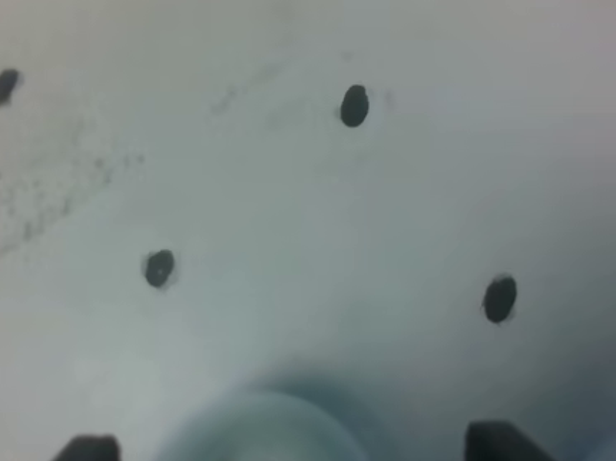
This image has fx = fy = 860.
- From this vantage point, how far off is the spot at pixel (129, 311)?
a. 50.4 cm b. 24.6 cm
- b
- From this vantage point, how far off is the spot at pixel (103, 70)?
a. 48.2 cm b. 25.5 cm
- b
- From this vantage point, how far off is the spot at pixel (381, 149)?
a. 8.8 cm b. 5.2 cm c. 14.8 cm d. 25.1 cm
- d
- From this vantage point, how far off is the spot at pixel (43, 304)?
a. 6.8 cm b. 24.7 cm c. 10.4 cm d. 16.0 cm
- b
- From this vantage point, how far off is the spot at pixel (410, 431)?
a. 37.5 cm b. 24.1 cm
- b
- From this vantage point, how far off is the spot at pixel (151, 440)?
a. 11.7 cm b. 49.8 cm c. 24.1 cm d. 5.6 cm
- c
